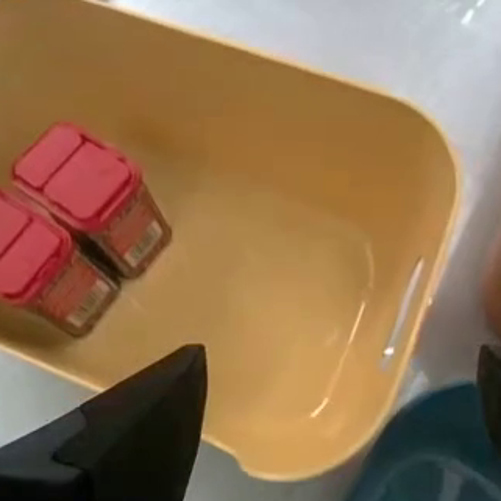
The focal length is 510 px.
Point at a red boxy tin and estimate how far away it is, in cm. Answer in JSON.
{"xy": [74, 174], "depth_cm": 28.2}
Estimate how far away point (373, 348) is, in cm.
30.8
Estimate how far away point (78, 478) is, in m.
0.056
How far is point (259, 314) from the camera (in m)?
0.337
